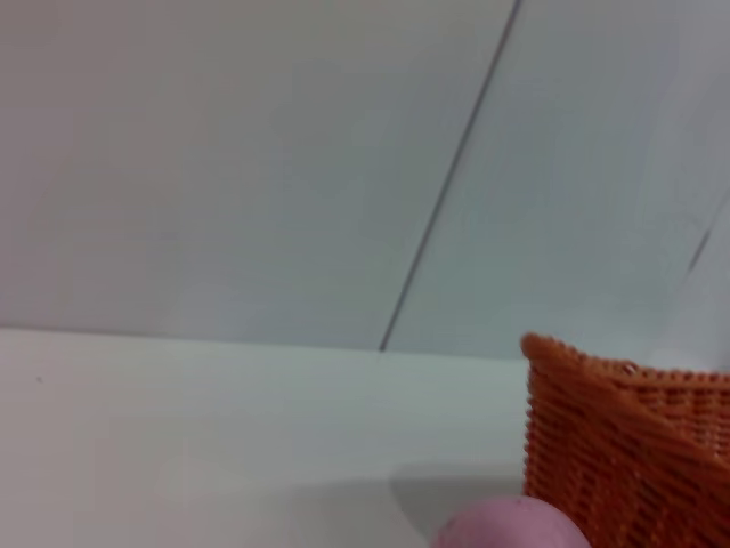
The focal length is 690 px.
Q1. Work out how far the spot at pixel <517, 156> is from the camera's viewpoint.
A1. 22 in

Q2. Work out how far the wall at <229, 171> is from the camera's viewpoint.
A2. 19 in

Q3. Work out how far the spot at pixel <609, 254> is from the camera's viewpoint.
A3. 26 in

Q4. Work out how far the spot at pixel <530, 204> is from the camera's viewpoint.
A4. 23 in

